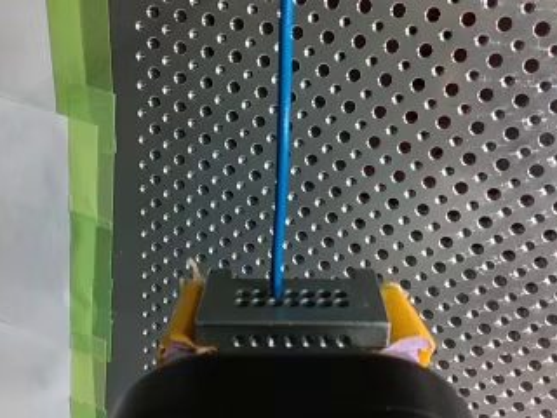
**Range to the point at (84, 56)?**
About 15.2 in

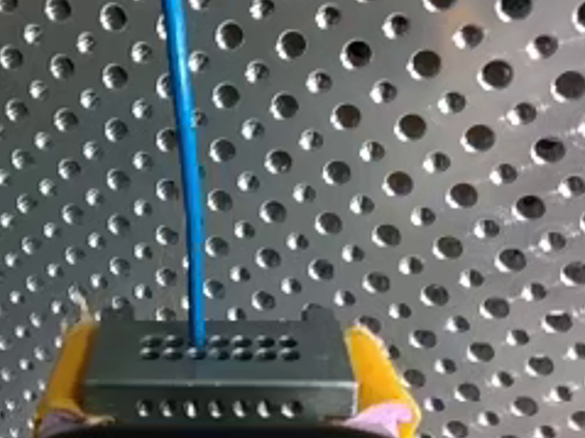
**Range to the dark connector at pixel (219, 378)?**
About 4.1 in

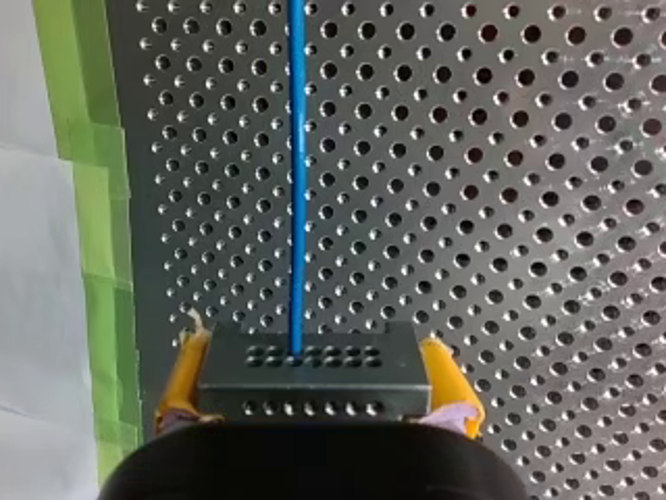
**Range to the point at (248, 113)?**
About 14.2 in

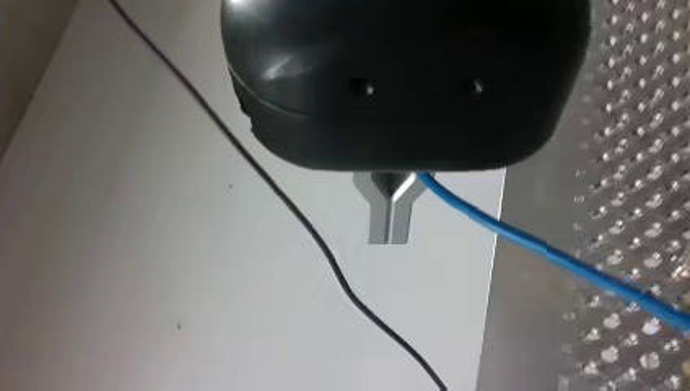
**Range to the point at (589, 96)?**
About 14.1 in

